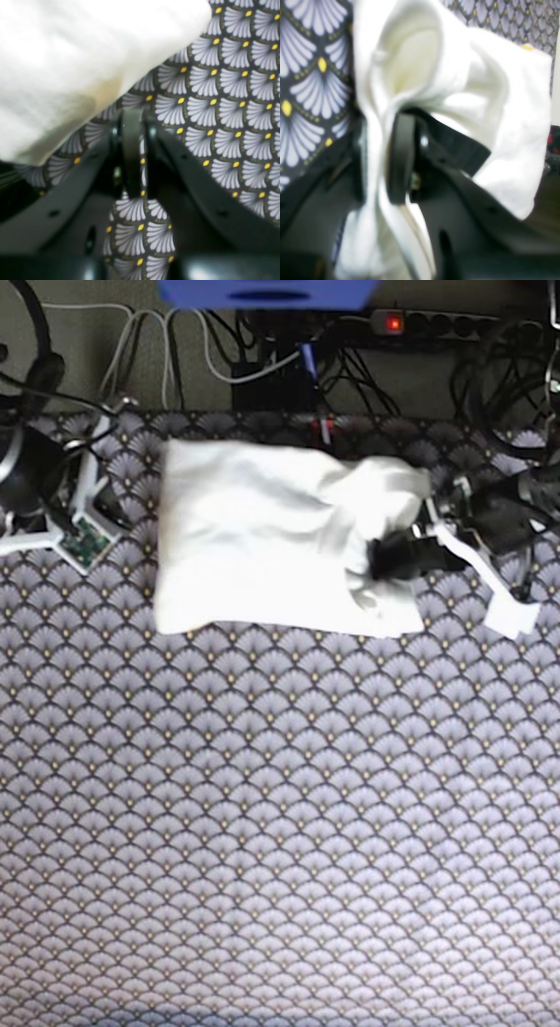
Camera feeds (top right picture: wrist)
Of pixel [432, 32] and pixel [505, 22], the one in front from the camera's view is pixel [432, 32].
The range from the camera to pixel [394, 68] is 11.0 centimeters.
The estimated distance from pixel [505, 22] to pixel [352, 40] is 25.0 centimeters.
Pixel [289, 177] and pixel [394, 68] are 7.4 centimeters apart.
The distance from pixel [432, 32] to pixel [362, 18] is 3.5 centimeters.
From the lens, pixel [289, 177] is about 8.6 centimeters away.
